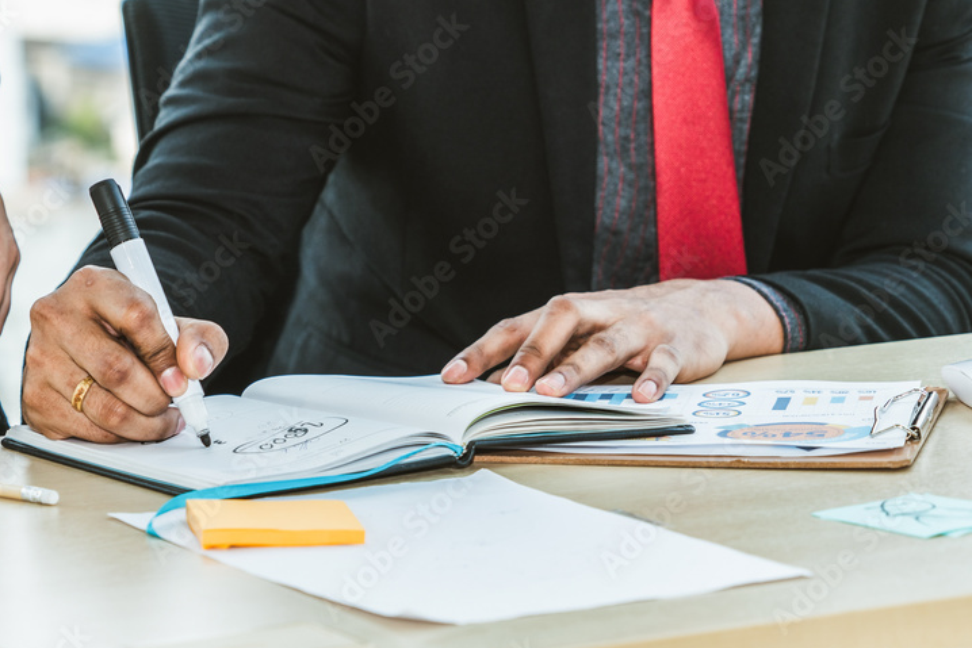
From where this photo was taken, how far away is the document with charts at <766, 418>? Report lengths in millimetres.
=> About 962mm.
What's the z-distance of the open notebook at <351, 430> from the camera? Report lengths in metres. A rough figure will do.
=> About 0.94m.
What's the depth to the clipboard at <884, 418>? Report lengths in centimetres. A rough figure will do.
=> About 93cm.
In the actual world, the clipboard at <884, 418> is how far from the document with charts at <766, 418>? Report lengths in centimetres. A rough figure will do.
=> About 6cm.
